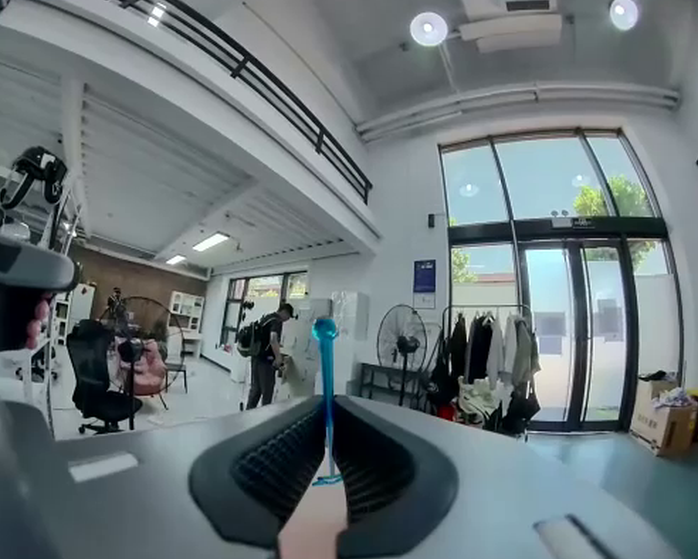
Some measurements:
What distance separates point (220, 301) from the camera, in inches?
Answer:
The camera is 203.5 inches from point (220, 301).
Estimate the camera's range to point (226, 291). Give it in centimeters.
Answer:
Its depth is about 521.6 centimeters.
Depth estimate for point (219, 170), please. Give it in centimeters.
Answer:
Point (219, 170) sits about 200.8 centimeters away.
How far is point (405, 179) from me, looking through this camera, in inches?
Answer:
The depth is 135.2 inches.
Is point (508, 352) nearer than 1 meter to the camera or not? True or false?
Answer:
False
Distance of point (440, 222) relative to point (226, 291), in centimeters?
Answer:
Straight line: 526.7 centimeters.
